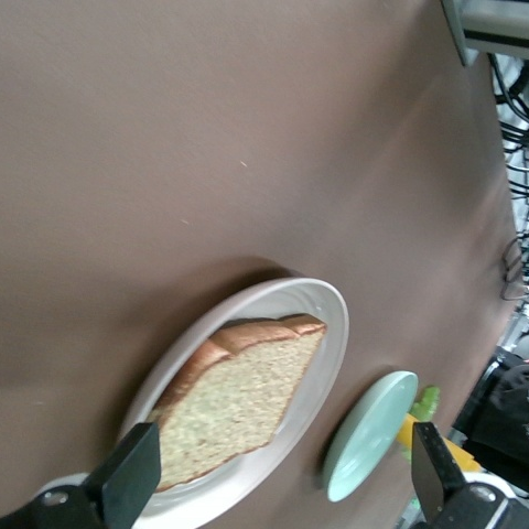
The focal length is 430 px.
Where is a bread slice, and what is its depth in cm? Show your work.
Pixel: (224, 405)
Opposite edges: (169, 488), (282, 319)
Apparent size = √((282 - 169)² + (488 - 319)²) = 203 px
True size ≈ 12.5 cm
Depth = focal length · true size / apparent size = 430 · 12.5 / 203 = 26.5 cm
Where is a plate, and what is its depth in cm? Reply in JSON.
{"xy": [190, 506], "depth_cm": 30.4}
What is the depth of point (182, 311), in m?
0.241
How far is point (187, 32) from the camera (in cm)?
17.4
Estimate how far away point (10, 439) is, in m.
0.192
